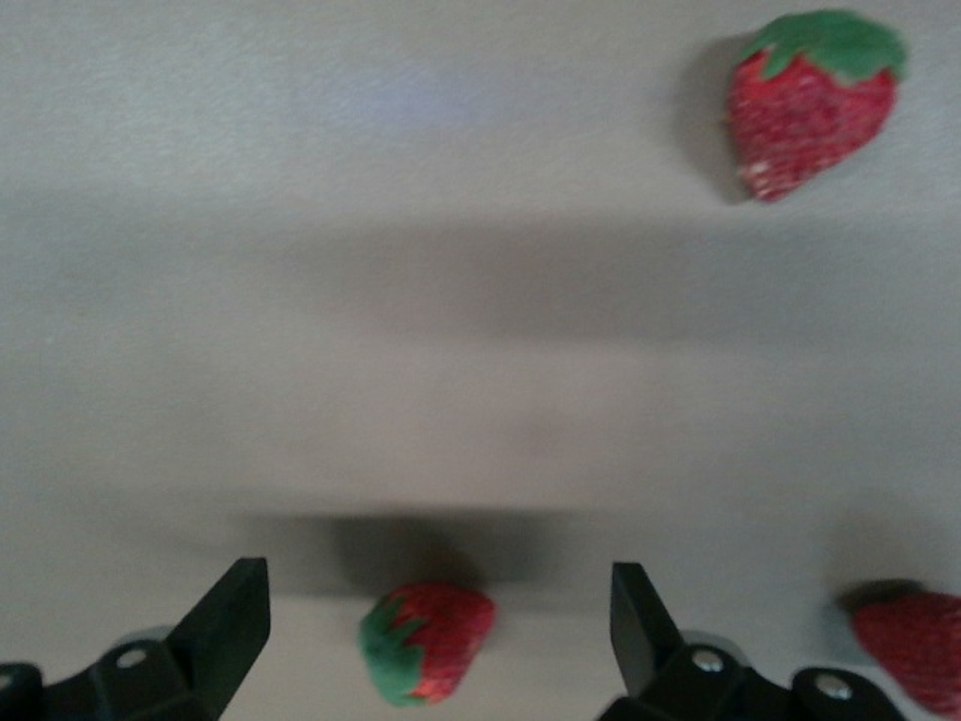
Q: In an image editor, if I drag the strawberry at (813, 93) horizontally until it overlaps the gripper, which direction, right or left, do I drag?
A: Left
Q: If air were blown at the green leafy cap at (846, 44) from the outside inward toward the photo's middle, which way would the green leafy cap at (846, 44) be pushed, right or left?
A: Left
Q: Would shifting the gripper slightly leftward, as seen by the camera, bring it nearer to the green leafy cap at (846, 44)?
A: No
